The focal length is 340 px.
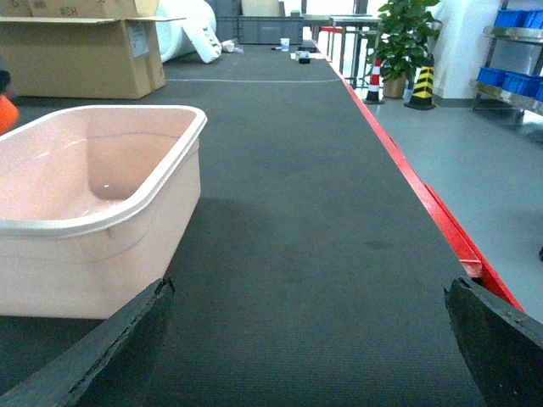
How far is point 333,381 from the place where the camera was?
0.306 metres

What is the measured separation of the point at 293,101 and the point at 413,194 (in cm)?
70.2

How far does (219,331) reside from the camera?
1.149 feet

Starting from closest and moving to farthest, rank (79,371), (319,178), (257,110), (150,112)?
(79,371) → (150,112) → (319,178) → (257,110)

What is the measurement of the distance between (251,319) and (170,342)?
0.084 meters

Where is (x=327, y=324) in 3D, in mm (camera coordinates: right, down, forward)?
(54, 119, 356)

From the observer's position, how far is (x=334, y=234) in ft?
1.625

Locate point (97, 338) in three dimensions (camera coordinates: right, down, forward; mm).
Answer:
(-40, 28, 75)

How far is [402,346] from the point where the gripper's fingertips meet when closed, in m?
0.282

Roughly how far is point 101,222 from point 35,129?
30.1cm

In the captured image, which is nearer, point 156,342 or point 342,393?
point 156,342

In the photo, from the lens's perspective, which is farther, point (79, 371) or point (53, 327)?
point (53, 327)

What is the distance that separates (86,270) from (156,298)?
0.238 m

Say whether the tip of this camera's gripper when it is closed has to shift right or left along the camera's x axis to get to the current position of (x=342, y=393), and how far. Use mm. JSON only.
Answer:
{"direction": "right", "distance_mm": 49}

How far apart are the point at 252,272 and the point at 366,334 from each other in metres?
0.153

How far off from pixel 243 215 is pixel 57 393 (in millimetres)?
479

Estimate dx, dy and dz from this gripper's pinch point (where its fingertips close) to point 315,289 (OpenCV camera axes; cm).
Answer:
(3.6, 7.0, 29.7)

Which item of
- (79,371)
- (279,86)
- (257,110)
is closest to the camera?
(79,371)

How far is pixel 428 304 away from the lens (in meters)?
0.376

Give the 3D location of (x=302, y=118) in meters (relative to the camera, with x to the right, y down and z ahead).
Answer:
(0.076, -0.276, 1.008)

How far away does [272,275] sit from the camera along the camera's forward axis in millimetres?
418

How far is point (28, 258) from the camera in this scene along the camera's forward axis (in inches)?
11.04

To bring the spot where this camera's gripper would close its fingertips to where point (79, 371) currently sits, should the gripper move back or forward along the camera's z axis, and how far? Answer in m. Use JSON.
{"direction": "back", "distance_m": 0.035}

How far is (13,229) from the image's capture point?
9.78 inches

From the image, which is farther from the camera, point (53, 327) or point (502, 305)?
point (53, 327)

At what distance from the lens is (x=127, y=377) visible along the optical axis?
0.258 ft

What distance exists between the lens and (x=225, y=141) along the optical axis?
2.767 feet
